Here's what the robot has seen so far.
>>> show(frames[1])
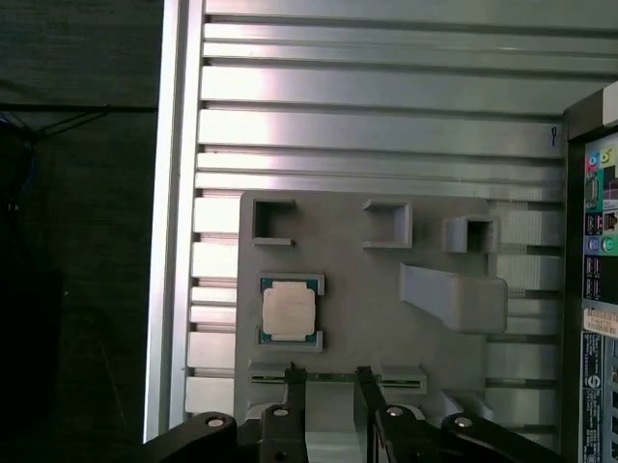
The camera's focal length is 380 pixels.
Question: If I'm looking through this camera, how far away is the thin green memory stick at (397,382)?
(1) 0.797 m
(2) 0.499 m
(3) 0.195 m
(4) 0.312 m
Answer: (4)

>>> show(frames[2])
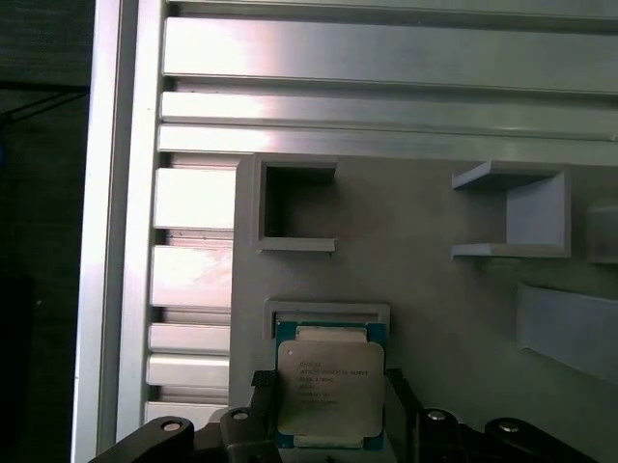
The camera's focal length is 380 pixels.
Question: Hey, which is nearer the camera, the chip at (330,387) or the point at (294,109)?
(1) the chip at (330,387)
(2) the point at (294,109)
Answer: (1)

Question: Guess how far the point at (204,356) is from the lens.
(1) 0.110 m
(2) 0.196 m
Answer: (2)

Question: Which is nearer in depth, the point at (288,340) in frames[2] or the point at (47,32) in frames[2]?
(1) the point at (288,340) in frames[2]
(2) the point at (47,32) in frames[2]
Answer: (1)

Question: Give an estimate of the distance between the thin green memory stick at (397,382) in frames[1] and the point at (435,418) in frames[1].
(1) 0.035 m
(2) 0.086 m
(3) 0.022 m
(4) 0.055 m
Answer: (4)

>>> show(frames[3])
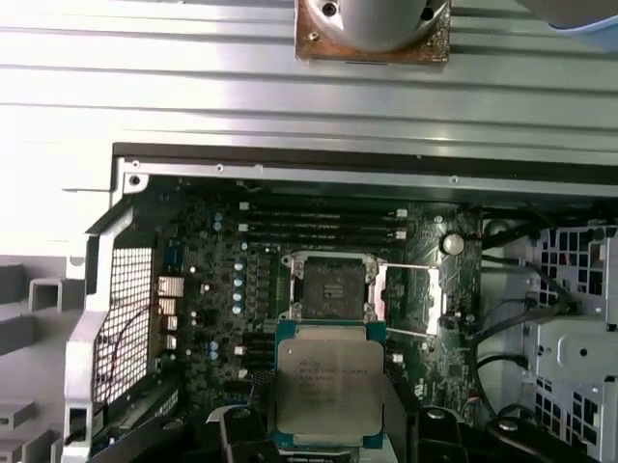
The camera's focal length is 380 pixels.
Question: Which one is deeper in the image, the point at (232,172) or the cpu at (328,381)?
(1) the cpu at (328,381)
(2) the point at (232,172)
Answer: (2)

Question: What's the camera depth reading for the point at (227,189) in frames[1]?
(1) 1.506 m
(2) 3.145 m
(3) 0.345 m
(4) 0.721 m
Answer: (3)

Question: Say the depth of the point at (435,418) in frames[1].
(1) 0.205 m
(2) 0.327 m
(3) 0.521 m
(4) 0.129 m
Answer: (2)

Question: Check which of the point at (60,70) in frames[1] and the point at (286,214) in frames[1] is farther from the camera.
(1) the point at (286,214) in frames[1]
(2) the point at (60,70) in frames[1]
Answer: (2)

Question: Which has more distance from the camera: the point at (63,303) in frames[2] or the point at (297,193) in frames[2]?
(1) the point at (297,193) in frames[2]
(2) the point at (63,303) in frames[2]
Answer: (2)

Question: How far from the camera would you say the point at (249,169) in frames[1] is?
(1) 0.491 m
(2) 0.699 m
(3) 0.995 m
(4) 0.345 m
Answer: (4)

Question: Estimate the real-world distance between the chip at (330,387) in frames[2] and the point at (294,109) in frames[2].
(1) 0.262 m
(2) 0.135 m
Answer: (2)

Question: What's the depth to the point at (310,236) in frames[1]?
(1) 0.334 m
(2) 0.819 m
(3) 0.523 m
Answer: (1)

